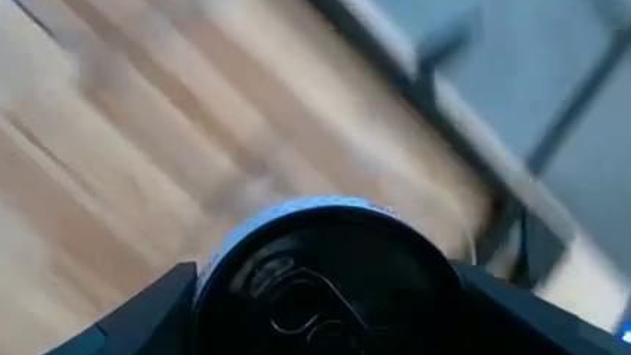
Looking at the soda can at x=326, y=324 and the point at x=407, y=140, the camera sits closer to the soda can at x=326, y=324.
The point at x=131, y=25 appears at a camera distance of 355 millimeters.
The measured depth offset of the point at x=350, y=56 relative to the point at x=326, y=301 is 328 millimeters.
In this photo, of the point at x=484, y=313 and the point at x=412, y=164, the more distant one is the point at x=412, y=164.
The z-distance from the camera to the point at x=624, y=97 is 1528 millimeters.
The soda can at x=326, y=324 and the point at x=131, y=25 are 333 millimeters apart.
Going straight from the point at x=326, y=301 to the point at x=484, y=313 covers 28 millimeters.
